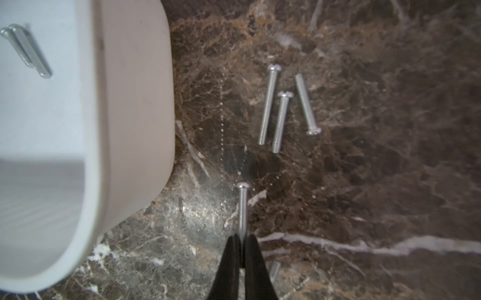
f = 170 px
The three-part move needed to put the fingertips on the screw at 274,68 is two centimetres to the right, eight centimetres up and four centimetres forward.
